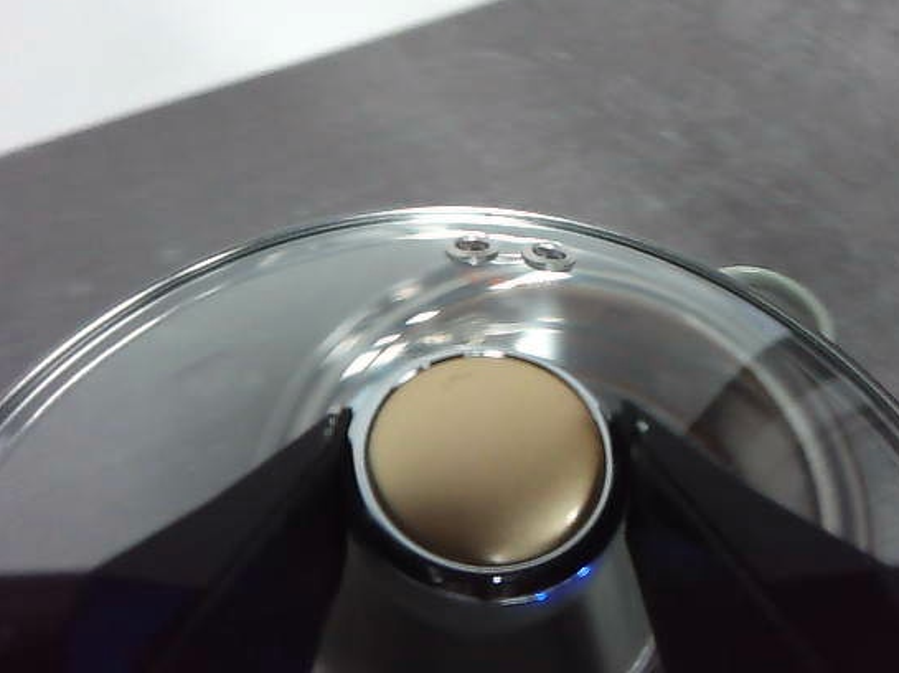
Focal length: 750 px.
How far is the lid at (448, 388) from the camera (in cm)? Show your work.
Real span ≈ 20.2 cm
Endpoints: (10, 392), (873, 385)
Apparent span = sqrt((873 - 10)^2 + (392 - 385)^2) = 863 px
Distance = focal length * real span / apparent span = 750 * 20.2 / 863 = 17.6 cm
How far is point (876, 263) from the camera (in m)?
0.544
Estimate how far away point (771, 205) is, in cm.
58.9
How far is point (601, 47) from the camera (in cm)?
75.6
